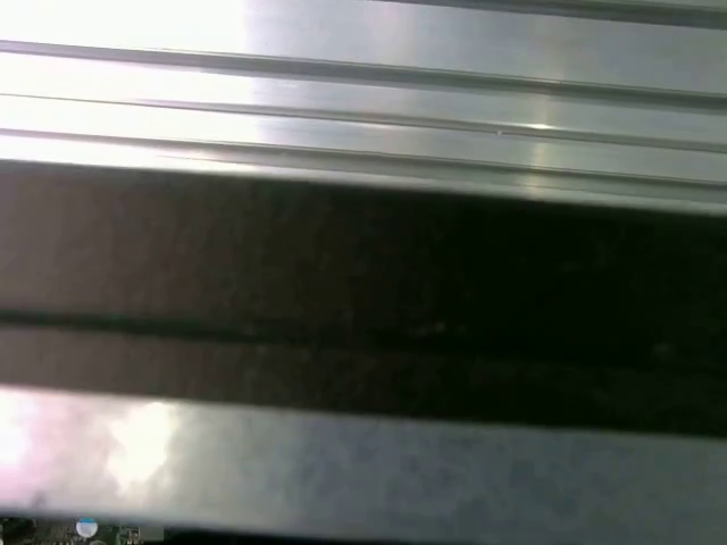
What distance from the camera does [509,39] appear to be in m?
0.205

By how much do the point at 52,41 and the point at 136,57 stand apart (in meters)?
0.039

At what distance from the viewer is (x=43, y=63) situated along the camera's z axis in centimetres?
20.8

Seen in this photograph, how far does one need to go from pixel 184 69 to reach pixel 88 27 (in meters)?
0.046

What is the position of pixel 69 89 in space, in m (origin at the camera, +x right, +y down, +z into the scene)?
(-0.137, -0.089, 0.208)

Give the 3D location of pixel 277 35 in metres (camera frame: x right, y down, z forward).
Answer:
(-0.039, -0.112, 0.205)

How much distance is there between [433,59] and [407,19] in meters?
0.021

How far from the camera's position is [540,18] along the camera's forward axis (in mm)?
205

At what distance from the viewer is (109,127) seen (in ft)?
0.688

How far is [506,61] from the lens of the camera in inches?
8.07

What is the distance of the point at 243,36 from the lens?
0.672 ft

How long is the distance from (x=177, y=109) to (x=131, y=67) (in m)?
0.029

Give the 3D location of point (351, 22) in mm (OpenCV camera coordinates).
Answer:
(-5, -117, 203)

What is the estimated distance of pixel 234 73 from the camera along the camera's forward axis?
0.683ft

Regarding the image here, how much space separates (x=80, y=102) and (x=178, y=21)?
60mm

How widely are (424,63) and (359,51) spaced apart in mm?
30

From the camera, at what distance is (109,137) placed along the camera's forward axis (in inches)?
8.25

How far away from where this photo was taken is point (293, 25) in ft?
0.672
